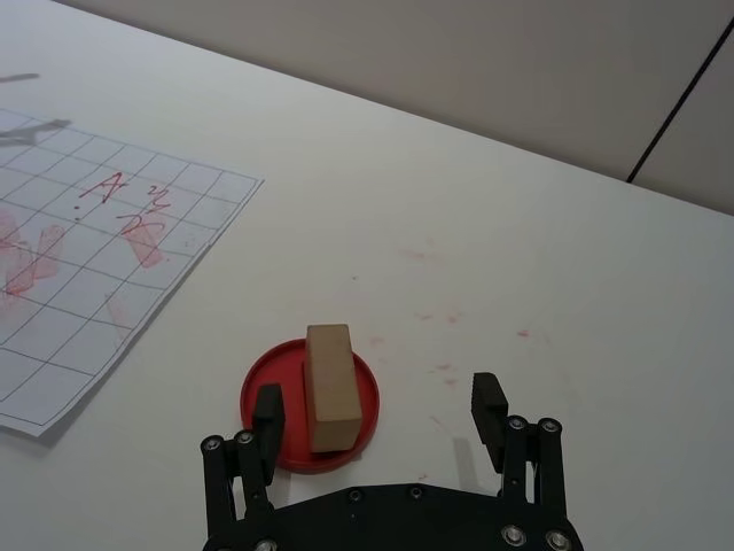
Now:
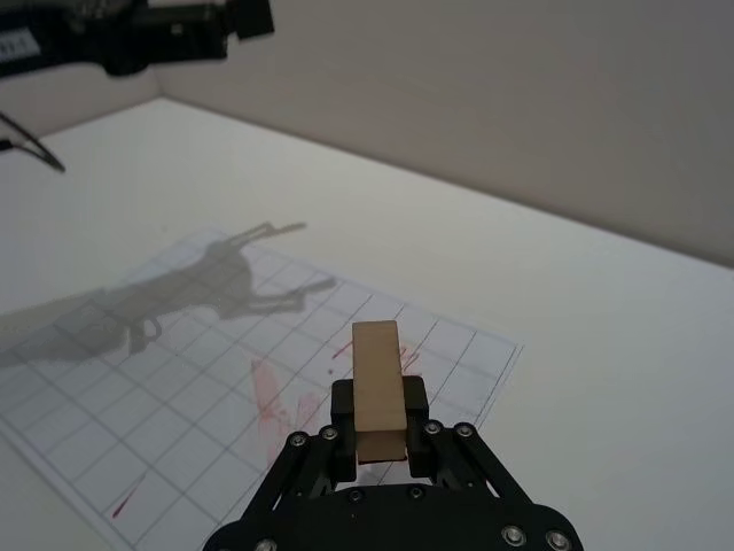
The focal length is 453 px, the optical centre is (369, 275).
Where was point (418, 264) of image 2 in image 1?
[173, 123]
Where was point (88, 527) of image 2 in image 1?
out of view
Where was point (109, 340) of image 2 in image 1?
out of view
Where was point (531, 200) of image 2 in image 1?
[285, 73]
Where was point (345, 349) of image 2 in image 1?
[94, 190]
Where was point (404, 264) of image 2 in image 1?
[159, 123]
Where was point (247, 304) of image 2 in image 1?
out of view
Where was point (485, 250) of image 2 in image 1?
[239, 112]
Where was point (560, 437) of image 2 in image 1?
[284, 237]
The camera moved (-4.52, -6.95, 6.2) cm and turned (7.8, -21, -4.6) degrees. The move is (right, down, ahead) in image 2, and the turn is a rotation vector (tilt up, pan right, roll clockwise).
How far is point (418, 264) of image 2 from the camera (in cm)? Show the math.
Match in image 1: (173, 123)
Lens distortion: small
With the camera's turn undone = (173, 123) rotated by (-7.8, 21, 4.6) degrees = (362, 191)
Shift in y = 191 − 264 = -73 px
Pixels from centre = 191 − 275 = -84 px
Depth = (focal length × move down − pixels from centre × move ahead) / shift = (453 × (-6.95) − (-84) × 6.2) / (-73) = (-3148.35 − (-520.8)) / (-73) = -2627.55 / (-73) = 36.0 cm
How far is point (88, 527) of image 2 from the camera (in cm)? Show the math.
Match in image 1: out of view, so can't triangulate
Estimated depth ≈ 20.9 cm
